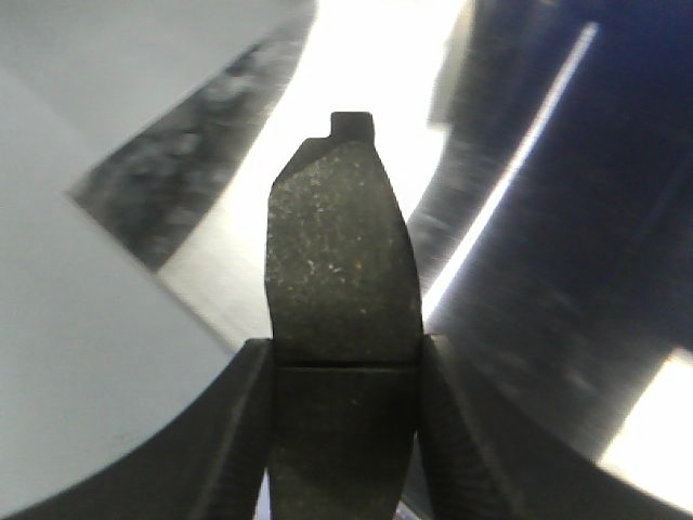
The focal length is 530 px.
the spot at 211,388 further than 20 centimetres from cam No.
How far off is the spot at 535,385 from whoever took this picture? It's about 26.9 centimetres away.
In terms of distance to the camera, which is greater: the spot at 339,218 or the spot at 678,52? The spot at 678,52, by depth.
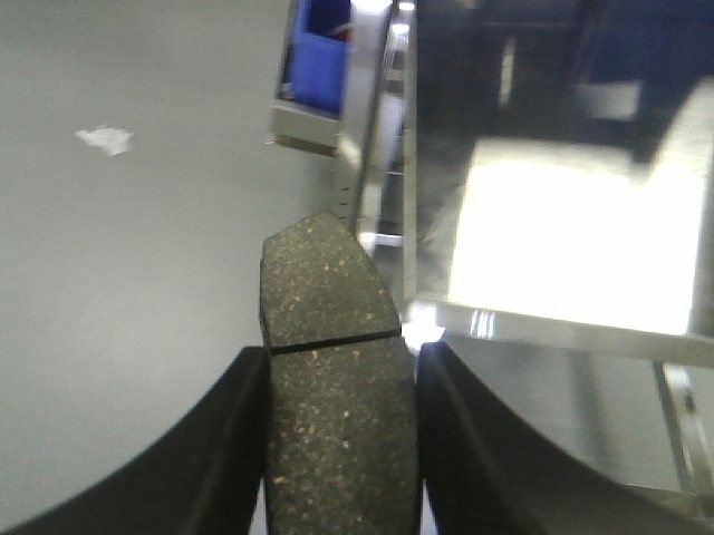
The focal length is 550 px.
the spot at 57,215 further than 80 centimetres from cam Yes.
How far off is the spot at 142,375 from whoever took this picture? It's about 102.9 centimetres away.
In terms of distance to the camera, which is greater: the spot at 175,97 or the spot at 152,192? The spot at 175,97, by depth.
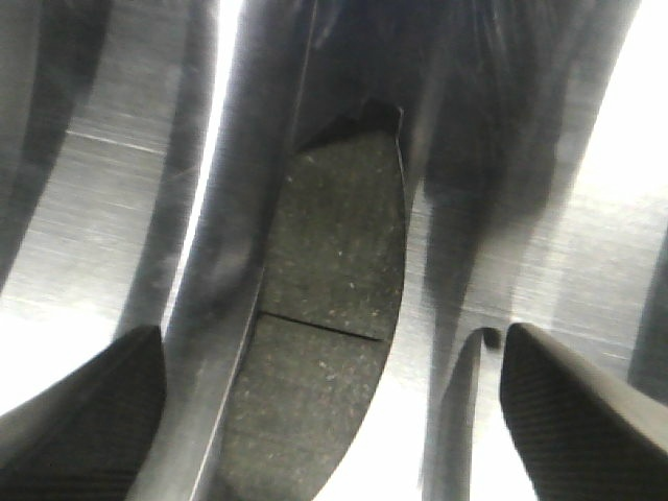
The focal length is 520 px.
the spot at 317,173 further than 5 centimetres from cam Yes.
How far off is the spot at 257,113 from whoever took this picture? It's about 13.2 centimetres away.
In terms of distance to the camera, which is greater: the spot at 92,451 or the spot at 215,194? The spot at 215,194, by depth.
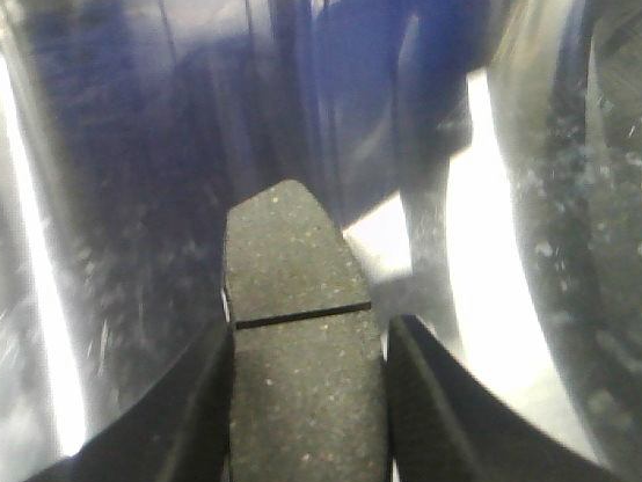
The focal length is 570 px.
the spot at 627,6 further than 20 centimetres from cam Yes.
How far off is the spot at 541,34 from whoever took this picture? It's about 48.3 centimetres away.
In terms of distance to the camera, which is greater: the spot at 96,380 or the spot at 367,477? The spot at 96,380, by depth.
